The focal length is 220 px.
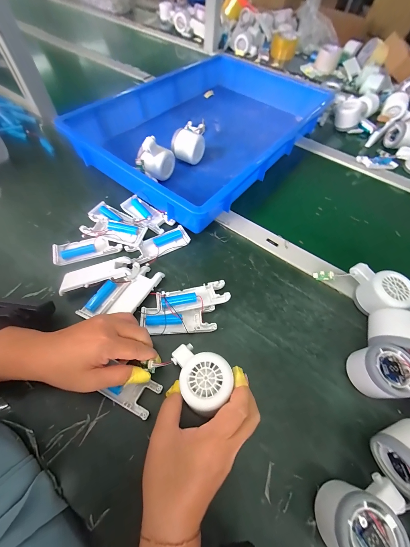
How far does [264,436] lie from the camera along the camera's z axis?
267mm

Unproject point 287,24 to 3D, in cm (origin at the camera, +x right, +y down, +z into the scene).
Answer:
(31.2, -94.5, 85.3)

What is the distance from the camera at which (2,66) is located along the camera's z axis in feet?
2.247

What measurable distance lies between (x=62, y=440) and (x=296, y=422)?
0.271 m

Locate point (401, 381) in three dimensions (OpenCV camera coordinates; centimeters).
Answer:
(22.7, 12.4, 25.9)

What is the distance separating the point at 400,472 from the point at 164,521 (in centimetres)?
24.0

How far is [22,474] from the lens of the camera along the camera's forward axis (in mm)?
212

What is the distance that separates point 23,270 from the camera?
14.10 inches

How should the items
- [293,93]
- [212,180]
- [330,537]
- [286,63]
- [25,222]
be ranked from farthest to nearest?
1. [286,63]
2. [293,93]
3. [212,180]
4. [25,222]
5. [330,537]

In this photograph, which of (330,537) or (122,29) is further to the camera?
(122,29)

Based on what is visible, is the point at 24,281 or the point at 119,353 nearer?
the point at 119,353

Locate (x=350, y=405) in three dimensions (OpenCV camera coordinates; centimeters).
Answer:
(18.4, 16.8, 28.6)

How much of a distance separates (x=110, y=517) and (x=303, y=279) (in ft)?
1.243

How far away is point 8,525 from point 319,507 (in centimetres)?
28.2

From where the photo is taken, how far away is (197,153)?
1.551ft

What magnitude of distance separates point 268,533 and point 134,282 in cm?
32.2

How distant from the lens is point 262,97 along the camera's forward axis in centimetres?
64.1

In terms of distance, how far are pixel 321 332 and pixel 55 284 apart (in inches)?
16.15

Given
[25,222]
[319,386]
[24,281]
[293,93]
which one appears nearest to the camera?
[319,386]

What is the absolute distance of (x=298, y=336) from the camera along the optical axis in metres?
0.328

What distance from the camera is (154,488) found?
0.631 ft

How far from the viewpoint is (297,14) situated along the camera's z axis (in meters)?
0.835

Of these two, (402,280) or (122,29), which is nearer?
(402,280)
